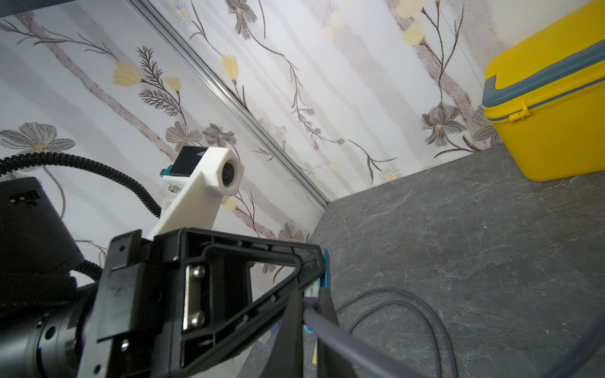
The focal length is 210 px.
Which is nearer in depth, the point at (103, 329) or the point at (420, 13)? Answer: point at (103, 329)
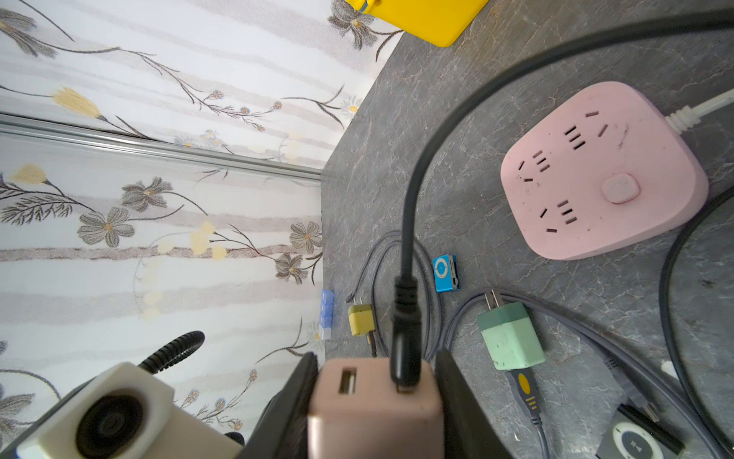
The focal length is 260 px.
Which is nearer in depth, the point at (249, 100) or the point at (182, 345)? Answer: point at (182, 345)
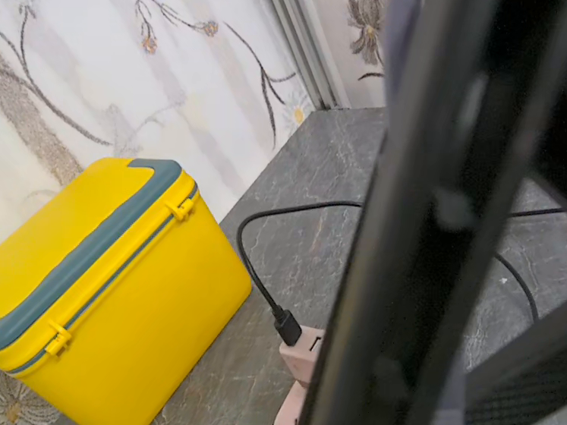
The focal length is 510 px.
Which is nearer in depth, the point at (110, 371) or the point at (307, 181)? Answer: point at (110, 371)
